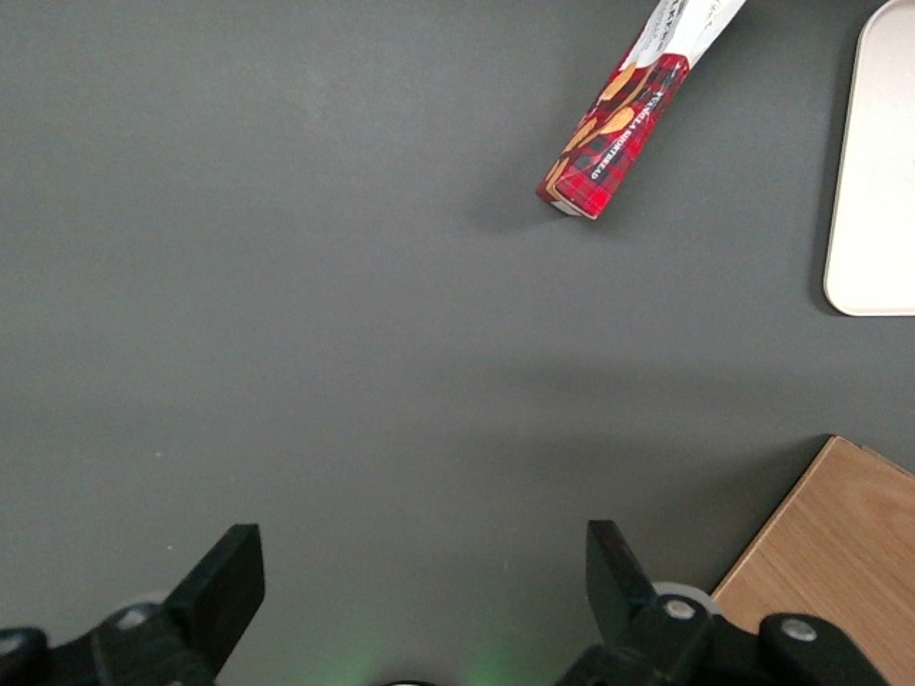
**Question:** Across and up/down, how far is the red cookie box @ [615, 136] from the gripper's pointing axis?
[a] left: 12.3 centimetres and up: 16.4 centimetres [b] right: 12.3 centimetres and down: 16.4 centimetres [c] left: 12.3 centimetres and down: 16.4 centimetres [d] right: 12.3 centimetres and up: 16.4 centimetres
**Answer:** [d]

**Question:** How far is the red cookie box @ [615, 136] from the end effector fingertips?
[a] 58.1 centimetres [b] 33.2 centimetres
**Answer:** [b]

